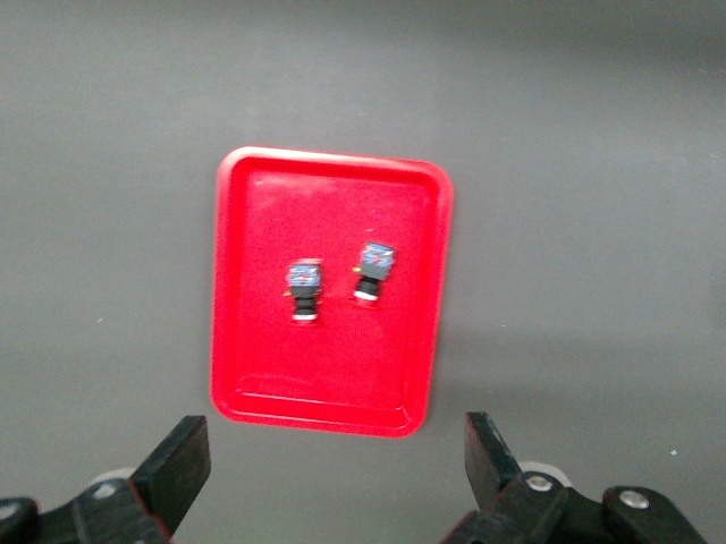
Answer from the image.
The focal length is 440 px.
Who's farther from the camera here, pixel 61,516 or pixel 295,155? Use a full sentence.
Ranking pixel 61,516 and pixel 295,155 by depth, the farther comes out as pixel 295,155.

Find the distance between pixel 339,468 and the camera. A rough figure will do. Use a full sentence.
Seen from the camera, pixel 339,468 lies at a depth of 23 in.

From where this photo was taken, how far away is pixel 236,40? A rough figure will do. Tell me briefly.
Pixel 236,40 has a depth from the camera of 20 in.

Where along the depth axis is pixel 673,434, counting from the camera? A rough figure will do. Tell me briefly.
From the lens, pixel 673,434 is about 22 in away.

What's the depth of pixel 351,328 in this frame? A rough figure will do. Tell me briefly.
In camera coordinates, pixel 351,328 has a depth of 22 in.

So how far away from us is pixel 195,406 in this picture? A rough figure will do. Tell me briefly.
The image puts pixel 195,406 at a depth of 22 in.

